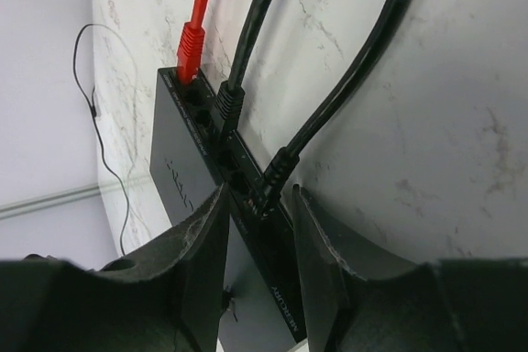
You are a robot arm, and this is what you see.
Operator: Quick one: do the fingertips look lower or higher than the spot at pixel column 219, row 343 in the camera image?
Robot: In the camera image, the fingertips appear higher than the spot at pixel column 219, row 343.
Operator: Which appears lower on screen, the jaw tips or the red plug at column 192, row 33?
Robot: In the picture, the jaw tips appear lower than the red plug at column 192, row 33.
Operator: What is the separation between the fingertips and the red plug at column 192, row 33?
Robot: My estimate: 9.1 cm.
